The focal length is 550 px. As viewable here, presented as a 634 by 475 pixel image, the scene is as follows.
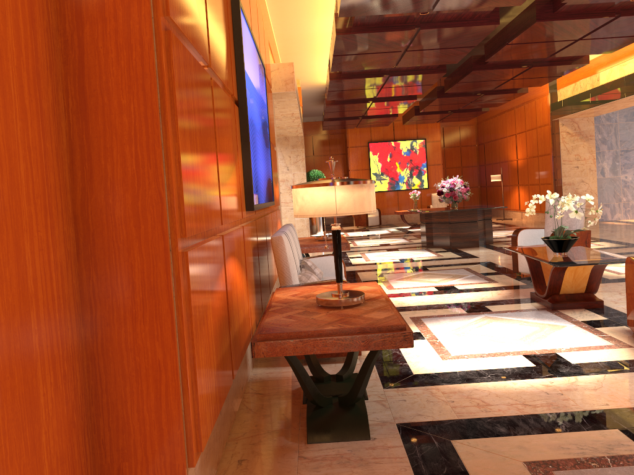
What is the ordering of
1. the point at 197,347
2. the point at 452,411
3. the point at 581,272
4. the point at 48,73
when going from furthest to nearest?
the point at 581,272 → the point at 452,411 → the point at 197,347 → the point at 48,73

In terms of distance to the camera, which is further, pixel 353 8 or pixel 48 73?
pixel 353 8

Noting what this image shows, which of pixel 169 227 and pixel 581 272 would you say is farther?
pixel 581 272

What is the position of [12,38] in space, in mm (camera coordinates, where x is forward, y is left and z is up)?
(1594, 886, 515)

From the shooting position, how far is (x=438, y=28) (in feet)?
23.7

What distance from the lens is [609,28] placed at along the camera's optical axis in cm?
775

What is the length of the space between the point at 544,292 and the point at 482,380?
2.37m

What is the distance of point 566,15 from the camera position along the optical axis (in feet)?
23.7

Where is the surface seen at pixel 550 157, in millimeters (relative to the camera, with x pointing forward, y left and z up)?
(14785, -6282, 1569)

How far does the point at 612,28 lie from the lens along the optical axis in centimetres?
776

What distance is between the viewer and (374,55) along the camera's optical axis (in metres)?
8.46

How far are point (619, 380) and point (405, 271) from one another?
4777 mm

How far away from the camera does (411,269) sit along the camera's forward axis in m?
8.11

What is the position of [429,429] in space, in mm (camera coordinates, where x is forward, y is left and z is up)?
(2752, -567, -1074)

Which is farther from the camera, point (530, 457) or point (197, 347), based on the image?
point (530, 457)

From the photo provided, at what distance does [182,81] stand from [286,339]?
1.19m

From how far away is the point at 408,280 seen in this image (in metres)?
7.21

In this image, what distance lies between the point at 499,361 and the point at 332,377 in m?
1.21

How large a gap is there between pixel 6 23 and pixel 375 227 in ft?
53.5

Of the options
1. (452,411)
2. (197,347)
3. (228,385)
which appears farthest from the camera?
(452,411)

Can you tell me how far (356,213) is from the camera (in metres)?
2.79

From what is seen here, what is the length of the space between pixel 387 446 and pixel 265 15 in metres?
6.35

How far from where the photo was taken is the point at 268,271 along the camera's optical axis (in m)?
5.16
